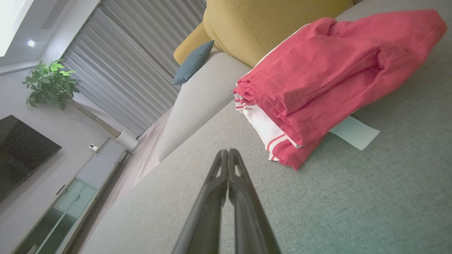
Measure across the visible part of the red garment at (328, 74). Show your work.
True size ≈ 15.2 cm
Edges: (272, 120), (407, 11)
Apparent size = √((407 - 272)² + (120 - 11)²) = 174 px
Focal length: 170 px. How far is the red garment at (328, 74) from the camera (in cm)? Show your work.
Depth = focal length · true size / apparent size = 170 · 15.2 / 174 = 14.9 cm
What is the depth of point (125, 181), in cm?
224.3
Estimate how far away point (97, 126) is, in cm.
332.3
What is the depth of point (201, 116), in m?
0.667
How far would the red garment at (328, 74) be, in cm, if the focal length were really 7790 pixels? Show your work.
Depth = focal length · true size / apparent size = 7790 · 15.2 / 174 = 680.5 cm
